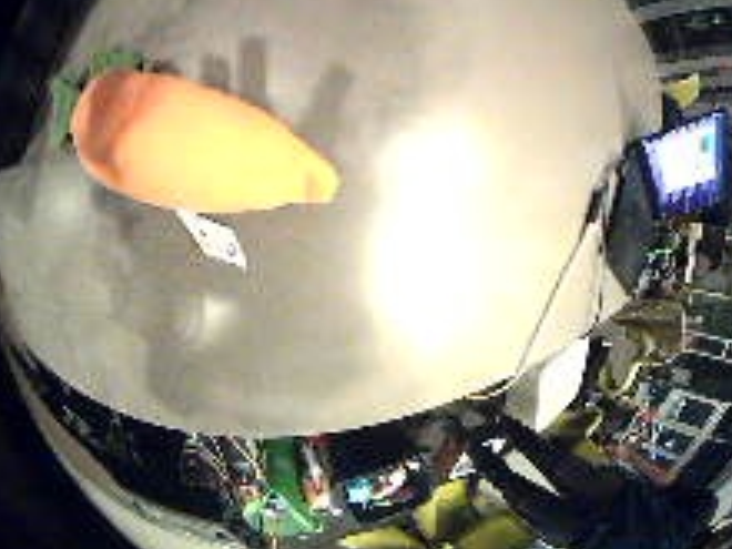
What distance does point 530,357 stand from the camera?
0.305 meters

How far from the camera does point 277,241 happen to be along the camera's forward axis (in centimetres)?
16.2

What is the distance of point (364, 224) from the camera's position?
175mm

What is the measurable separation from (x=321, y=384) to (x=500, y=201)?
226 mm

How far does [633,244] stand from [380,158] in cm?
60.6

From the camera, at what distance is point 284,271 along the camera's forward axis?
17.0 cm

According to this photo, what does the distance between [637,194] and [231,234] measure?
26.66 inches

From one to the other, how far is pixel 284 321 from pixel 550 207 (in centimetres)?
29.6

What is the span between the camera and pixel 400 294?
0.202 meters

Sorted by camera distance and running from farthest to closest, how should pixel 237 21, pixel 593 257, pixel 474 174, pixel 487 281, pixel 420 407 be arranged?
pixel 593 257 → pixel 420 407 → pixel 487 281 → pixel 474 174 → pixel 237 21

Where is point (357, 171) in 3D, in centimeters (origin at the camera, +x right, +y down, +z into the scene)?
(-0.8, -6.8, 16.1)

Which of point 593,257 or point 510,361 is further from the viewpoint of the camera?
point 593,257

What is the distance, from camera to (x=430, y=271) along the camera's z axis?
0.670ft

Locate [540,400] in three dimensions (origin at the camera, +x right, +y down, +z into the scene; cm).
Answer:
(84.2, 73.5, 108.6)

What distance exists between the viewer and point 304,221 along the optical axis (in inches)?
6.41

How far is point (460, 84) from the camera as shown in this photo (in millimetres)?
158

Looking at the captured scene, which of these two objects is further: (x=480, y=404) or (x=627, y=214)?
(x=480, y=404)

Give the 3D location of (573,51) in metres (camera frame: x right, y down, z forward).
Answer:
(0.289, -0.308, 0.176)

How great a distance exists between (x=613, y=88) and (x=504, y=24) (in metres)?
0.354

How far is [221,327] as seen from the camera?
0.554 ft

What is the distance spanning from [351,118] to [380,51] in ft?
0.191

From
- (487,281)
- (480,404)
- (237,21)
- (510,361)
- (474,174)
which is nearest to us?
(237,21)

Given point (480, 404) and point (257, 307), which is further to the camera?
point (480, 404)
